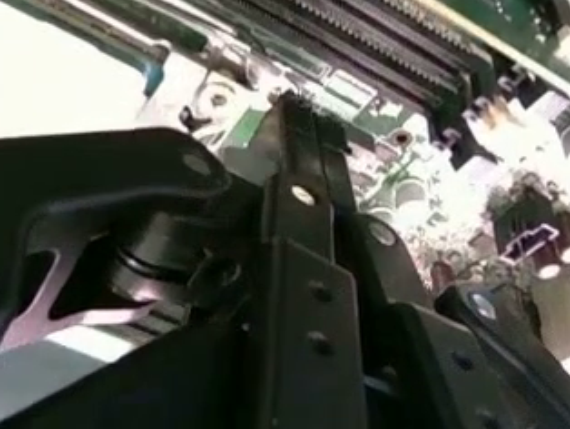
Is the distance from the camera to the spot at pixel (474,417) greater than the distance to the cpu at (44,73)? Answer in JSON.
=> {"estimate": false}
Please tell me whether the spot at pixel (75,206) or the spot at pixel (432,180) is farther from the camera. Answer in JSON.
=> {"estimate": "spot at pixel (432,180)"}
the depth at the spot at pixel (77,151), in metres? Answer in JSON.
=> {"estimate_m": 0.100}
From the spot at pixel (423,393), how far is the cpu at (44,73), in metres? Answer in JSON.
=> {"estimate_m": 0.110}
